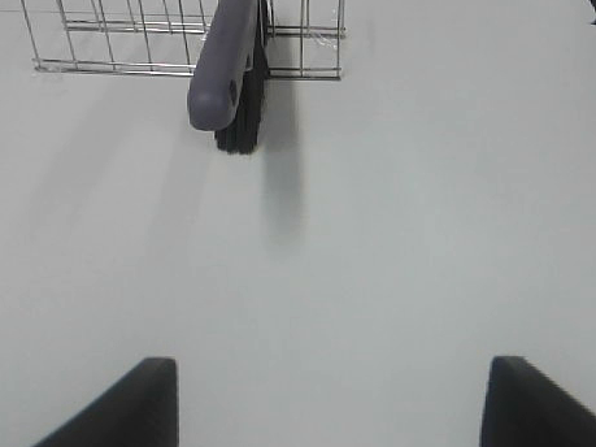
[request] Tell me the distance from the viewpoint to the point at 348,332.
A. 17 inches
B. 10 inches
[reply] A
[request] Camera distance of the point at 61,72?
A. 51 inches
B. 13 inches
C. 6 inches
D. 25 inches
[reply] D
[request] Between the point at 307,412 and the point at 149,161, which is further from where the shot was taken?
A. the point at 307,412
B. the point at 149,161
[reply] B
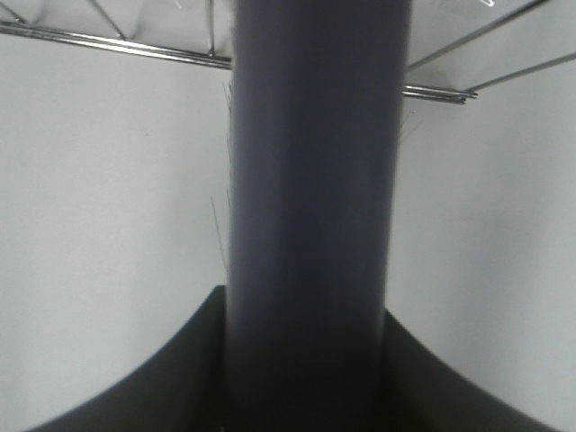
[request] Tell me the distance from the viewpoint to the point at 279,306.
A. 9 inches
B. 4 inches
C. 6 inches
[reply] B
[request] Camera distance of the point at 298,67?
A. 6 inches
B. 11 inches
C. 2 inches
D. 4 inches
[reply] D
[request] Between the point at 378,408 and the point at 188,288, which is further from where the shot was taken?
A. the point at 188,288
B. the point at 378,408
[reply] A
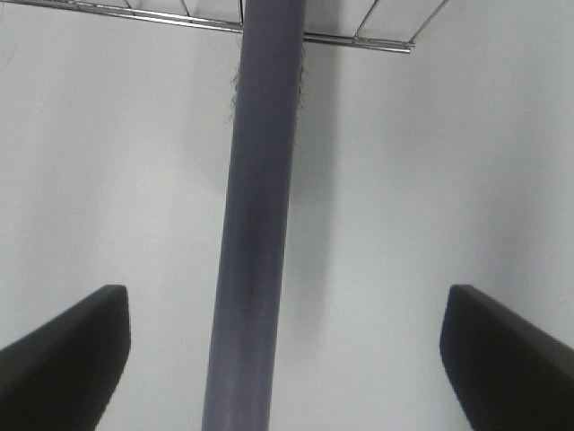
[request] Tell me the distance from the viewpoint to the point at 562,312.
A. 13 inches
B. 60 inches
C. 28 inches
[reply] A
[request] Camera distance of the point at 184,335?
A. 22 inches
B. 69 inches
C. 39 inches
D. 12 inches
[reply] D
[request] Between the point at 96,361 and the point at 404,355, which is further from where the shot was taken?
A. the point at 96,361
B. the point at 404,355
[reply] B
